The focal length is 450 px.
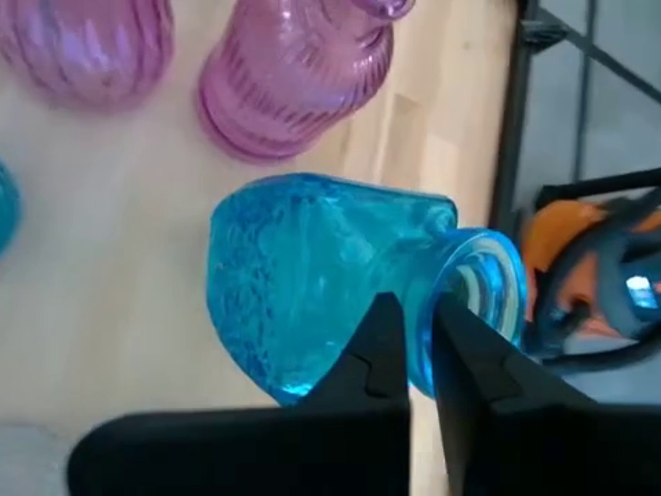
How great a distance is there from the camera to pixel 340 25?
0.485 feet

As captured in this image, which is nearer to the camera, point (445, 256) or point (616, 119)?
point (445, 256)

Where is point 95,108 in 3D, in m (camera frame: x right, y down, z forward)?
(-0.103, -0.062, 0.204)

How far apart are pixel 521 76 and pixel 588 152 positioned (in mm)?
1692

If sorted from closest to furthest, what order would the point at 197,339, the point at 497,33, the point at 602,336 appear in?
the point at 197,339 < the point at 497,33 < the point at 602,336

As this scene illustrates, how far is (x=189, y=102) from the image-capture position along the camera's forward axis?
9.05 inches

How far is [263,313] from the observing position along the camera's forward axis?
149 millimetres

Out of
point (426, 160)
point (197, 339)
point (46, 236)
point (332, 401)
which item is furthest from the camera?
point (426, 160)

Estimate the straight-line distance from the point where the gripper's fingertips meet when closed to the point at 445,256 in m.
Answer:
0.02

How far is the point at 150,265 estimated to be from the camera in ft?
0.72

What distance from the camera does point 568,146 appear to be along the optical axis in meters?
1.86

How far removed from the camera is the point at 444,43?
0.49 m

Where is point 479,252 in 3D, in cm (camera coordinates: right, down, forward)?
(4.0, 0.1, 11.7)

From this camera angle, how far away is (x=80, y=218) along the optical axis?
0.21 metres

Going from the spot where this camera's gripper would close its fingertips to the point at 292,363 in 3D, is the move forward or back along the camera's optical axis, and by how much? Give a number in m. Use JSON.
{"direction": "forward", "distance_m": 0.031}

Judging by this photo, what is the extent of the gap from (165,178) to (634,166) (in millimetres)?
2441

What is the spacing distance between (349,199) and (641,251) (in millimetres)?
1430

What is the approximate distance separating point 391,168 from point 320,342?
344 mm

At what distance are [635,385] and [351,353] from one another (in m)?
2.52

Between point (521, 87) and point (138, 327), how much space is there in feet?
1.64

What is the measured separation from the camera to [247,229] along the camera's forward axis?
0.522 feet

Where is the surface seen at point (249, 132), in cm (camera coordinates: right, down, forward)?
(-3.7, -5.4, 21.3)

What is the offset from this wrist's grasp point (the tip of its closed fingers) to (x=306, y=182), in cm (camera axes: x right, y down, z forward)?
(-2.6, -3.9, 3.6)

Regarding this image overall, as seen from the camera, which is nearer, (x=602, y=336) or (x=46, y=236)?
(x=46, y=236)

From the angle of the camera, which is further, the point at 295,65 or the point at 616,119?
the point at 616,119

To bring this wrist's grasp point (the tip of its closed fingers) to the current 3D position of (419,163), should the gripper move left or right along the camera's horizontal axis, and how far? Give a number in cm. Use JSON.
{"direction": "right", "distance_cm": 7.5}

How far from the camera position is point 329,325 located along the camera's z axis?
0.13 metres
